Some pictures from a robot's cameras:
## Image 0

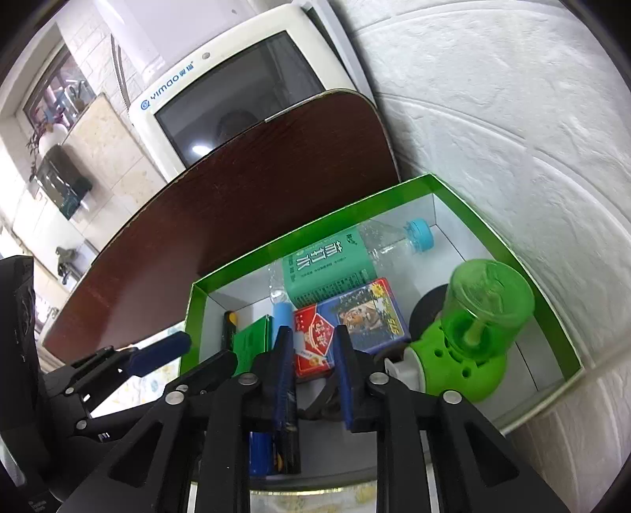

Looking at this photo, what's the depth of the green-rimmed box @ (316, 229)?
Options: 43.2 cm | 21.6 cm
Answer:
21.6 cm
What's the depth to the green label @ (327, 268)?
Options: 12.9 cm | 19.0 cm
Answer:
19.0 cm
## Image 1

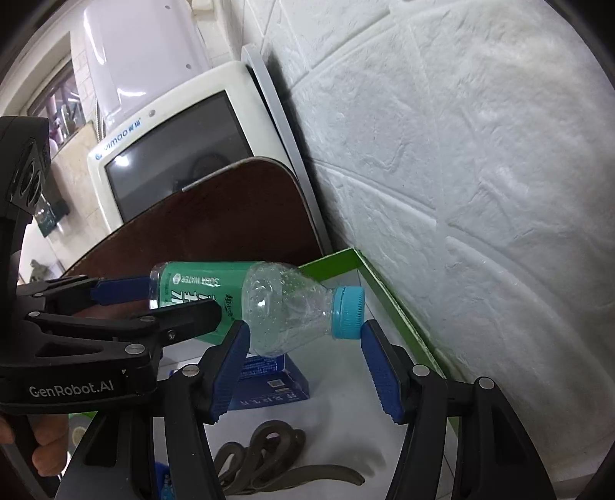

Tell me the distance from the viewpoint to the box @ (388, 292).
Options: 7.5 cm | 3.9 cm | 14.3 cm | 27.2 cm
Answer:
14.3 cm
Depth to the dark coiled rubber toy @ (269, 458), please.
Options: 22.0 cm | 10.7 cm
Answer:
10.7 cm
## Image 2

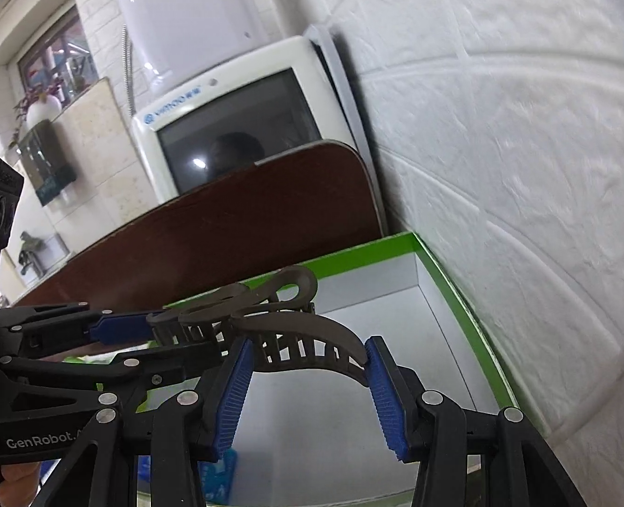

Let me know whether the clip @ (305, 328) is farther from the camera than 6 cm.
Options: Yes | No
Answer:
Yes
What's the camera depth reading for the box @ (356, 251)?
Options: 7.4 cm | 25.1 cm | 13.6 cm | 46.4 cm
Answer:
25.1 cm
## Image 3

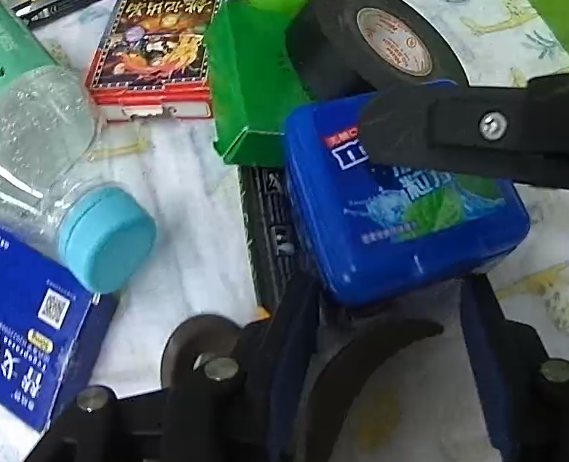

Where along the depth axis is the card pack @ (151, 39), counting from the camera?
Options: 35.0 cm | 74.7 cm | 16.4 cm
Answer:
16.4 cm
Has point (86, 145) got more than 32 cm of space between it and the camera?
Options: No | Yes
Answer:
No
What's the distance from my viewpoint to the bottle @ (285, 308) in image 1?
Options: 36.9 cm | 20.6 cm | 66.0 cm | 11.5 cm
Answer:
11.5 cm
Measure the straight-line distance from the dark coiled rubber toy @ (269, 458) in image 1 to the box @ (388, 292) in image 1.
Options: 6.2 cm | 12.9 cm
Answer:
12.9 cm
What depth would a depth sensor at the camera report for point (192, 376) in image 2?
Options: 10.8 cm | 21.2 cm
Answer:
10.8 cm
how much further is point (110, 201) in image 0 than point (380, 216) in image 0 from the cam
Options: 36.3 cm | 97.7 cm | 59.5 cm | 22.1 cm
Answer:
36.3 cm
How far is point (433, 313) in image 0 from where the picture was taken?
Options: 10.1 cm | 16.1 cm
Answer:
16.1 cm
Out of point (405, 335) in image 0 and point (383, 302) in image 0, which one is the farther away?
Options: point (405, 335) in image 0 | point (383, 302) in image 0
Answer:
point (383, 302) in image 0
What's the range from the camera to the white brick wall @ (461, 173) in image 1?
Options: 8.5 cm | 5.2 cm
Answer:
5.2 cm
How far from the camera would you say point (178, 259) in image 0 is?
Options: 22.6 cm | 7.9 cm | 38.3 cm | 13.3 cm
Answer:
22.6 cm
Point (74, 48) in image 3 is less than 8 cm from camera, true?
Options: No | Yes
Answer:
No
